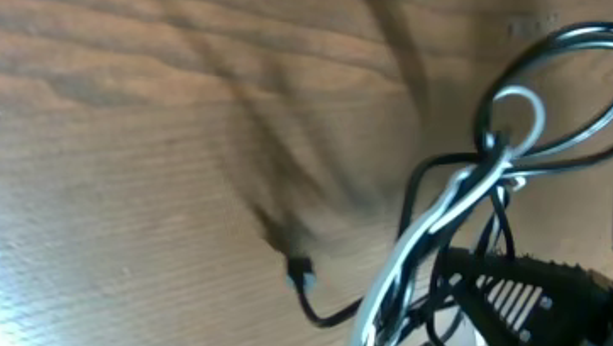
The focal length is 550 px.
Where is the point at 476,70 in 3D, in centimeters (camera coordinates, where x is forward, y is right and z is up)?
(38.5, 11.9, 7.1)

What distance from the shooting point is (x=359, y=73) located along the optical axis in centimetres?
31.3

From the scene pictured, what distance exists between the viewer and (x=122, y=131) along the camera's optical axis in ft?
0.764

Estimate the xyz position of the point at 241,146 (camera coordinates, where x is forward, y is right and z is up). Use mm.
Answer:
(272, -31, 12)

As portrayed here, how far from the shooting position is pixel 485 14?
0.377 metres

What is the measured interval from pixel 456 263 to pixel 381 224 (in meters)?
0.065

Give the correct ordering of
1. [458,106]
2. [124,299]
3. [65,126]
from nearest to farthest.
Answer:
[65,126] → [124,299] → [458,106]

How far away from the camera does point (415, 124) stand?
35.5 cm

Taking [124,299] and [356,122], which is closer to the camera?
[124,299]

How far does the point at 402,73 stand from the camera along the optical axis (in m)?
0.336

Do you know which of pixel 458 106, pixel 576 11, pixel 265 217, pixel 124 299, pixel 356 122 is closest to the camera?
pixel 124 299

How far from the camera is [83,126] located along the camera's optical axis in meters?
0.222

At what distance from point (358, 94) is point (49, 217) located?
0.173m

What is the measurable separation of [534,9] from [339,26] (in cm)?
20.1

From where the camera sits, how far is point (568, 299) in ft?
0.870

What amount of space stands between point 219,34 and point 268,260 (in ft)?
0.393

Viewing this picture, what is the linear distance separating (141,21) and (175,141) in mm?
51

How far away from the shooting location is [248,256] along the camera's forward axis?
0.952 feet

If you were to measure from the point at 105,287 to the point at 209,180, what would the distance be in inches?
2.62

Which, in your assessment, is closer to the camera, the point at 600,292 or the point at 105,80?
the point at 105,80

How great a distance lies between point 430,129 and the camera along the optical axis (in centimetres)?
36.8

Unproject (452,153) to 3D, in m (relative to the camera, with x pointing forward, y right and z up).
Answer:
(0.388, 0.104, 0.013)

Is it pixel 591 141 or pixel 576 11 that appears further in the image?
pixel 591 141
